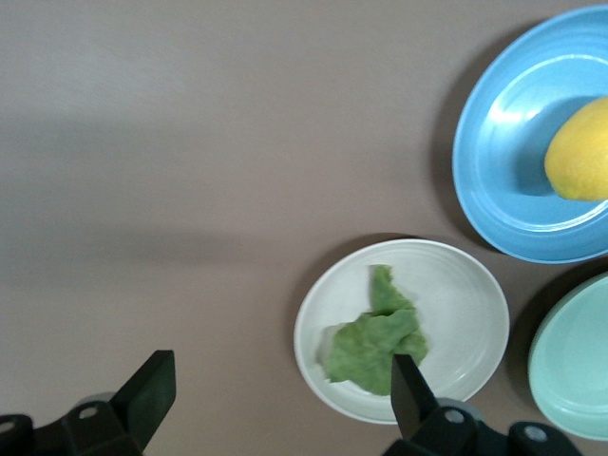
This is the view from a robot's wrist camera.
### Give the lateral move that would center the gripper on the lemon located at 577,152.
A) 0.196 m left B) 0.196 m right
B) 0.196 m right

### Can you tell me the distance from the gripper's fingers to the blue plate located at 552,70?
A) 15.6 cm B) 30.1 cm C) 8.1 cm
B) 30.1 cm

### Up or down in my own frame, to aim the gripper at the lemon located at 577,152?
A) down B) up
B) up

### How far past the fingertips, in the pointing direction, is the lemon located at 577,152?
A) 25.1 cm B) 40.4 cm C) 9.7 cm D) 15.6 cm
C) 9.7 cm

